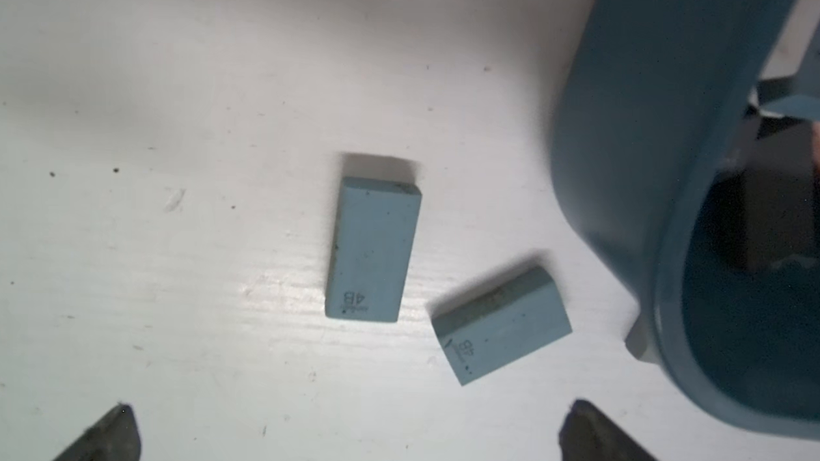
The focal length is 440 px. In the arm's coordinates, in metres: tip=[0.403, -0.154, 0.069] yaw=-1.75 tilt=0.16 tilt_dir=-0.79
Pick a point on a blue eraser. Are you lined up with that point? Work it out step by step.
Blue eraser: pixel (372, 255)
Spot straight below the gripper: (340, 292)
Error right in the image ≈ 0.010 m
Error up in the image ≈ 0.012 m
Image right, in the arm's axes = (cos(yaw), sin(yaw)) = (cos(-1.75), sin(-1.75)) = (-0.178, -0.984)
Image up, in the arm's axes = (-sin(yaw), cos(yaw)) = (0.984, -0.178)
Move = error right · image right + error up · image up = 0.010 · (-0.178, -0.984) + 0.012 · (0.984, -0.178) = (0.010, -0.012) m
Goal = tip + move = (0.403, -0.154) + (0.010, -0.012) = (0.413, -0.166) m
Distance to move = √(0.010² + (-0.012)²) = 0.016 m
Lined up (within 0.02 m)? 0.016 < 0.02, so yes
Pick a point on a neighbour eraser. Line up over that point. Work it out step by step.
Neighbour eraser: pixel (500, 323)
Spot straight below the gripper: (340, 292)
Error right in the image ≈ 0.056 m
Error up in the image ≈ -0.015 m
Image right, in the arm's axes = (cos(yaw), sin(yaw)) = (cos(-1.75), sin(-1.75)) = (-0.178, -0.984)
Image up, in the arm's axes = (-sin(yaw), cos(yaw)) = (0.984, -0.178)
Move = error right · image right + error up · image up = 0.056 · (-0.178, -0.984) + (-0.015) · (0.984, -0.178) = (-0.025, -0.052) m
Goal = tip + move = (0.403, -0.154) + (-0.025, -0.052) = (0.378, -0.206) m
Distance to move = √((-0.025)² + (-0.052)²) = 0.058 m
Lined up before the move (within 0.02 m)? 0.058 ≥ 0.02, so no
